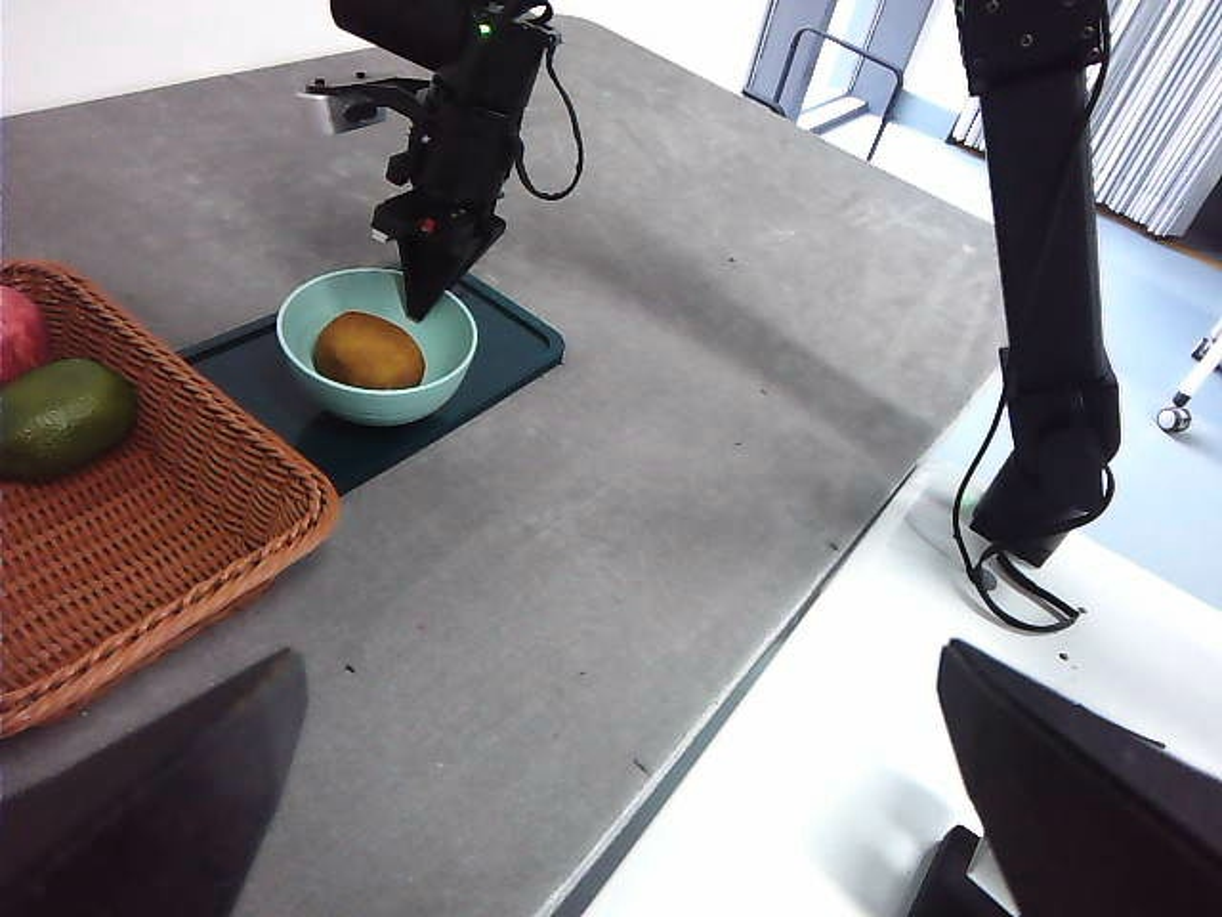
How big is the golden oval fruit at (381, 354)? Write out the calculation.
True span ~ 7.0 cm
Opposite edges: (316, 339), (424, 365)
Span in pixels = sqrt((424 - 316)**2 + (365 - 339)**2) = 111 px
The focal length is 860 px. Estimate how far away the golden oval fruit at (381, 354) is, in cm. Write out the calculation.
Distance = focal length * true span / span in pixels = 860 * 7.0 / 111 = 54.2 cm
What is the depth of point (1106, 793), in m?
0.09
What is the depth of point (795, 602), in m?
0.55
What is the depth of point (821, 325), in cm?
79.3
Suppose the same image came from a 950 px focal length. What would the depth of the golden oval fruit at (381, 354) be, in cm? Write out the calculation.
Distance = focal length * true span / span in pixels = 950 * 7.0 / 111 = 59.9 cm
